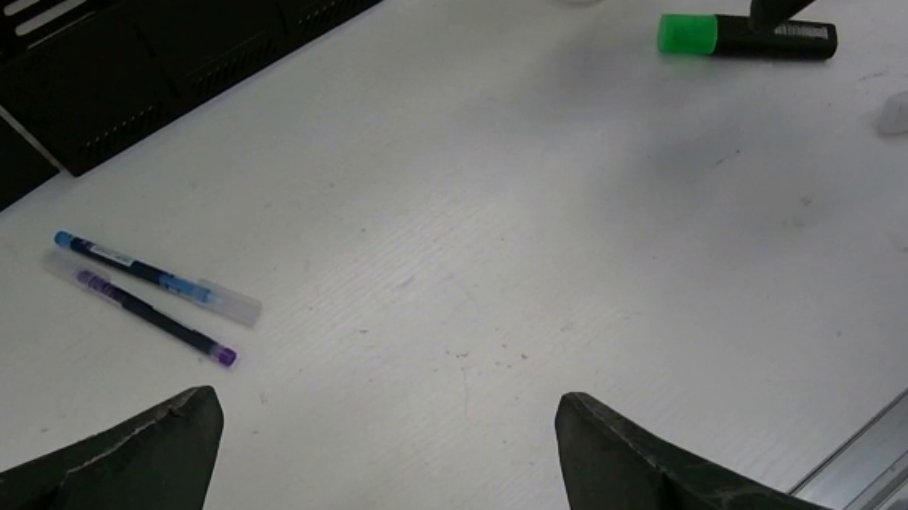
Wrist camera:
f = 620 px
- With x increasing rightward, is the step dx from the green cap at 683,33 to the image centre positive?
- no
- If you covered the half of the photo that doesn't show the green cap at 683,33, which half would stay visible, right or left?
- right
